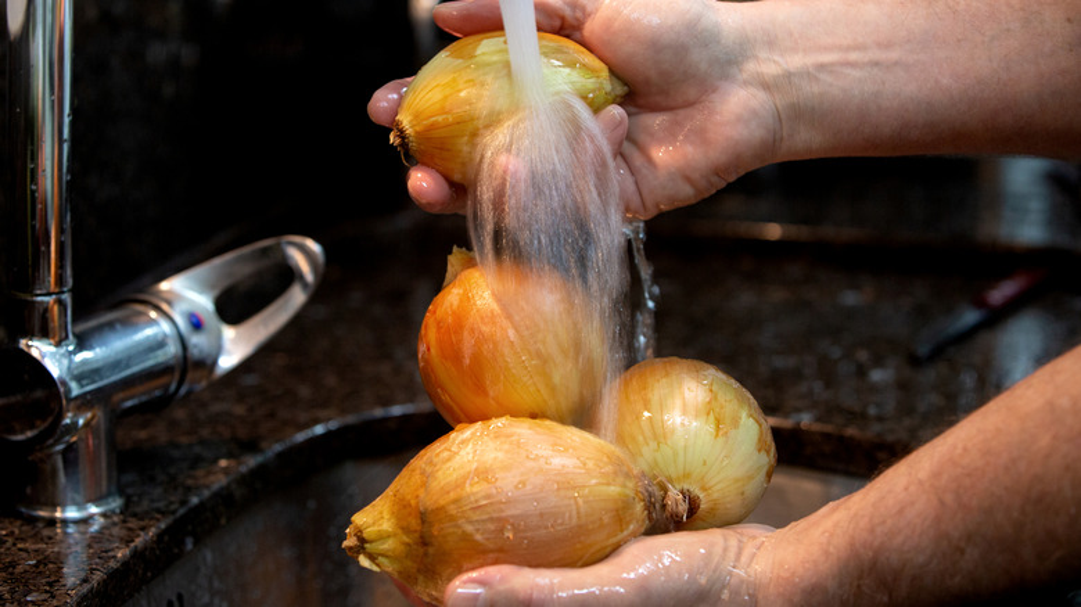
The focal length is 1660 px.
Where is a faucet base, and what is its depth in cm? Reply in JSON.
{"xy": [74, 510], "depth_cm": 78.4}
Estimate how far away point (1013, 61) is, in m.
0.793
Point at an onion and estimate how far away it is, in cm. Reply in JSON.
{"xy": [485, 96], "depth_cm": 69.0}
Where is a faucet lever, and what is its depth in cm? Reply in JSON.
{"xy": [218, 280], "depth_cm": 83.7}
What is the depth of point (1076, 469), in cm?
60.7
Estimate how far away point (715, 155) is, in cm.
81.2
